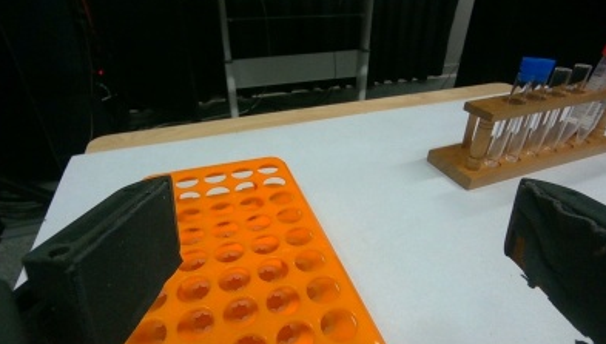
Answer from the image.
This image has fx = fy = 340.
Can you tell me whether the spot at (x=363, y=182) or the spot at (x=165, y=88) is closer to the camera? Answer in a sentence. The spot at (x=363, y=182) is closer to the camera.
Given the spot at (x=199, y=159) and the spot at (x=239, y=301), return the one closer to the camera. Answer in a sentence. It looks like the spot at (x=239, y=301) is nearer.
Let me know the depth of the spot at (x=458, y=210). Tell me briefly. Close to 320 millimetres.
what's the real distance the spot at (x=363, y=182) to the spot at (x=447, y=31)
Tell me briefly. Best guess: 2593 millimetres.
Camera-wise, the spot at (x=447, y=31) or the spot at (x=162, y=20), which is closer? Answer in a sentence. The closer one is the spot at (x=162, y=20).
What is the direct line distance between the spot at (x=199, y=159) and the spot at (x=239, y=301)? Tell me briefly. 253 millimetres
